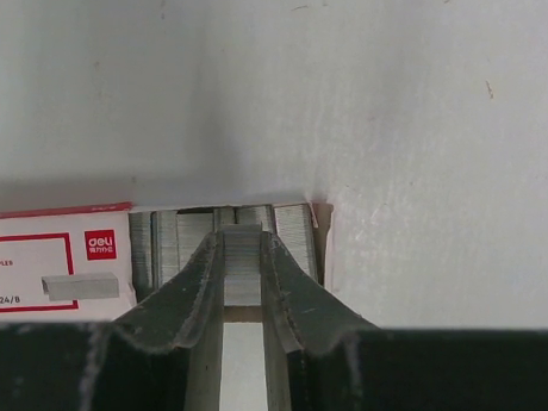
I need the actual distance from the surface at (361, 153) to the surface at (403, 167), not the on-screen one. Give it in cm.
1.5 cm
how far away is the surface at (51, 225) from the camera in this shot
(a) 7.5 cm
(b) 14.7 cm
b
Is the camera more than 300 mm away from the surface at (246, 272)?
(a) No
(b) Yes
a
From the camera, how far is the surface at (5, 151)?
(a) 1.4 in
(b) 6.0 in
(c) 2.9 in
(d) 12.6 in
b
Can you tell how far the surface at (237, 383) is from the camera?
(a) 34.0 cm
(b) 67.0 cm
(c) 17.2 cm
c
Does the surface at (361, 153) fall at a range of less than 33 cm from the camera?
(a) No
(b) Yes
b
